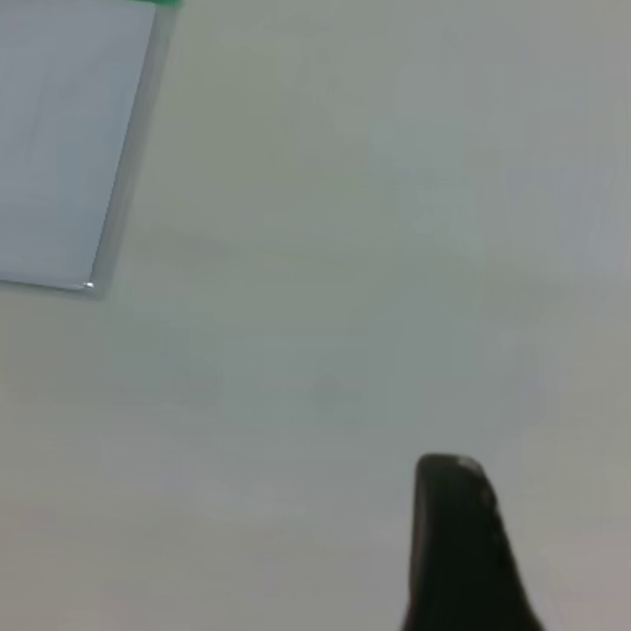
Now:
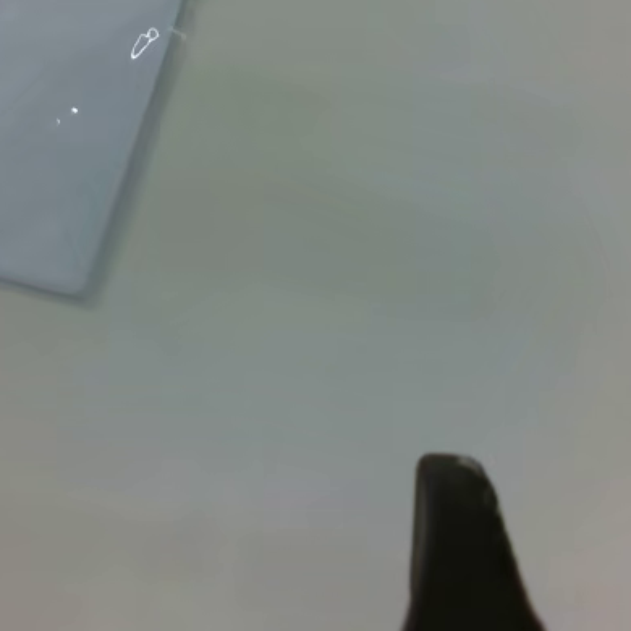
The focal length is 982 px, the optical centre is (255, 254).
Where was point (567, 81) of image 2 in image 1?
[531, 107]
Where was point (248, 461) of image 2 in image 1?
[231, 448]
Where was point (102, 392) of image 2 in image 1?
[86, 382]
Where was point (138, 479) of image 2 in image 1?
[120, 465]
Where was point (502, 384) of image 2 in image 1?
[481, 376]
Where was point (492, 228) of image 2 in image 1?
[466, 235]
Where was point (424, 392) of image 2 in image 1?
[405, 383]
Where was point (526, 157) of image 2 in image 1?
[496, 172]
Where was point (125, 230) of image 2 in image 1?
[110, 233]
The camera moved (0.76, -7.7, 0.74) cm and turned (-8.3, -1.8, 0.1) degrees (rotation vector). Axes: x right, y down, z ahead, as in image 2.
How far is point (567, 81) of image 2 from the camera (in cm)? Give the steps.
In image 1: (531, 107)
Lens distortion: small
Corrected for the turn = (531, 107) rotated by (8.3, 1.8, -0.1) degrees = (574, -45)
Shift in y = -45 - 81 = -126 px
Pixels from centre = -45 - 254 = -299 px
Depth = (focal length * move down - pixels from centre * move ahead) / shift = (982 * (-7.7) - (-299) * 0.74) / (-126) = (-7561.4 - (-221.26)) / (-126) = -7340.14 / (-126) = 58.3 cm
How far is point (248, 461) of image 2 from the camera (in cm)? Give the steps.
In image 1: (231, 448)
Lens distortion: small
Corrected for the turn = (231, 448) rotated by (8.3, 1.8, -0.1) degrees = (262, 303)
Shift in y = 303 - 461 = -158 px
Pixels from centre = 303 - 254 = 49 px
Depth = (focal length * move down - pixels from centre * move ahead) / shift = (982 * (-7.7) - 49 * 0.74) / (-158) = (-7561.4 - 36.26) / (-158) = -7597.66 / (-158) = 48.1 cm
